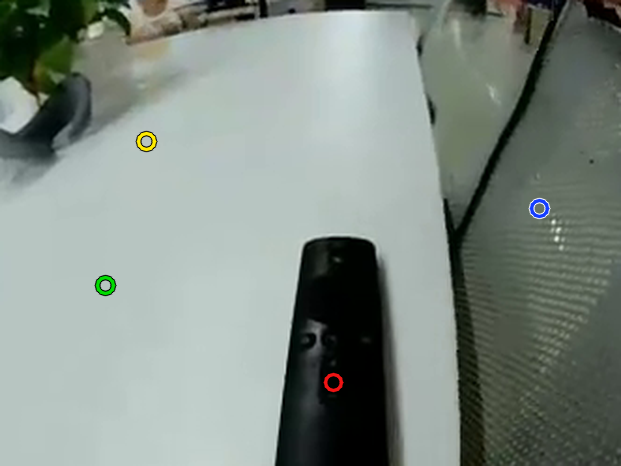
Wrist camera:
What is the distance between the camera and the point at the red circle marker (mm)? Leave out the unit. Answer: 120
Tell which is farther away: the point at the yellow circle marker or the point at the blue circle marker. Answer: point at the yellow circle marker
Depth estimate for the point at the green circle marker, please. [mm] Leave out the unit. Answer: 217
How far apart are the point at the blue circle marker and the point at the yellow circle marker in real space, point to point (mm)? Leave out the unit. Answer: 376
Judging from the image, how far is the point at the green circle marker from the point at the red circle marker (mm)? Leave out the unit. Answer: 165
